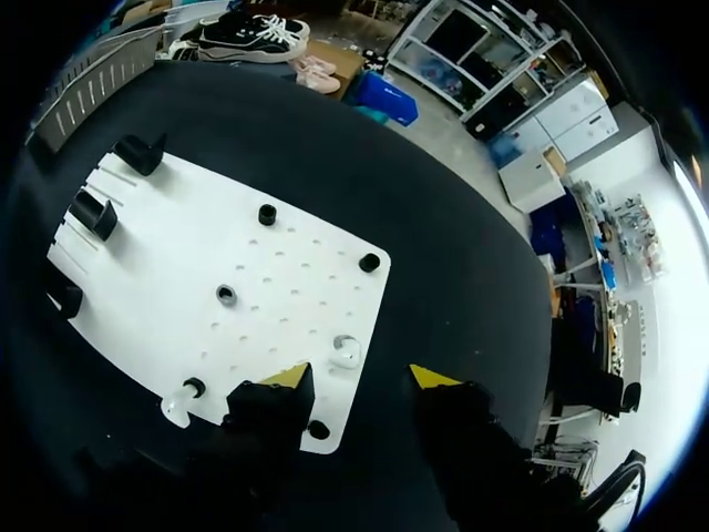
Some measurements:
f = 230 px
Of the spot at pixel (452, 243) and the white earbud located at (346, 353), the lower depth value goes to the white earbud located at (346, 353).
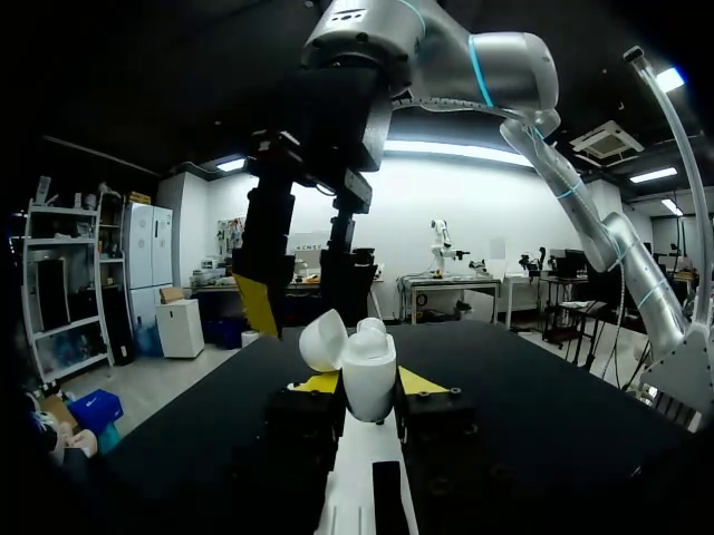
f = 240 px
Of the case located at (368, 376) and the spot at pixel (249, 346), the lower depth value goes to the case located at (368, 376).
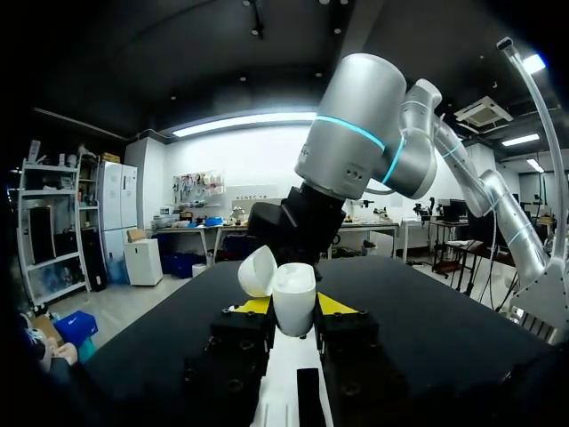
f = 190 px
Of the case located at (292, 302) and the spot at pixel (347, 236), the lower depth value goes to the case located at (292, 302).
